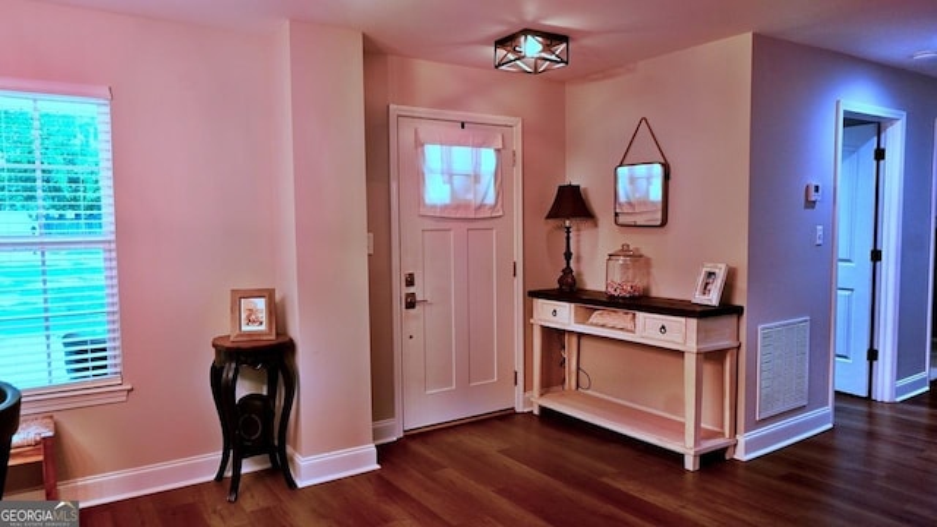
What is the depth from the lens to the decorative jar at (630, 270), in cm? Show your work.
Edges: (627, 243), (627, 298)
Real span across the line of sight ≈ 35.0 cm
Span in pixels = 298 - 243 = 55 px
Focal length ≈ 630 px
Depth = focal length · real span / span in pixels = 630 · 35.0 / 55 = 400.9 cm
